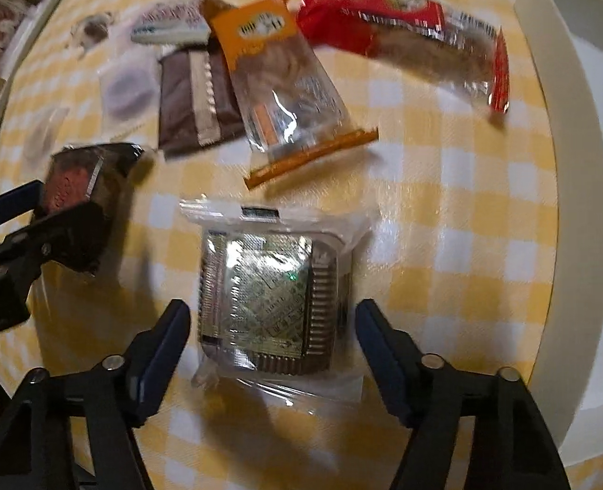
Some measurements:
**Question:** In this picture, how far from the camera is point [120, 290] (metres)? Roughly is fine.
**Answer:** 0.16 m or so.

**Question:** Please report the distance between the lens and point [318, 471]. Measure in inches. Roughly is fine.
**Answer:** 5 in.

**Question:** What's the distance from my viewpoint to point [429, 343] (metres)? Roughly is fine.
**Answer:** Its depth is about 0.13 m.

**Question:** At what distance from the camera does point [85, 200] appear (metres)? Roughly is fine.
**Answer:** Around 0.13 m.

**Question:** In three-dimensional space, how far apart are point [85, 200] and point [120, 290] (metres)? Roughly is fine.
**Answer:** Around 0.06 m.

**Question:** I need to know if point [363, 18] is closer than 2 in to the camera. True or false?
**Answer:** False.

